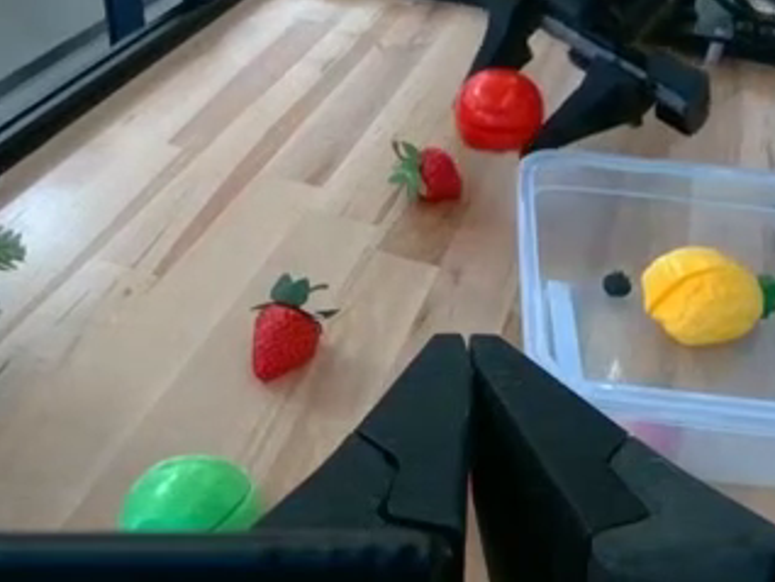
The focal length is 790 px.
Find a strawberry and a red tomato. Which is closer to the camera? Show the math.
Strawberry: pixel (286, 339), depth ≈ 36.5 cm
Red tomato: pixel (495, 101), depth ≈ 46.6 cm
Depths: 36.5 < 46.6
Answer: strawberry
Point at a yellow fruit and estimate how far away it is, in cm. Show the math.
Position in the image: (707, 295)
Opposite edges: (710, 249), (710, 344)
Apparent size = 344 - 249 = 95 px
True size ≈ 4.7 cm
Distance = focal length × true size / apparent size = 790 × 4.7 / 95 = 39.1 cm
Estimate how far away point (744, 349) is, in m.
0.405
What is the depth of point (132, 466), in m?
0.328
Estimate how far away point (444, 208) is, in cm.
48.6
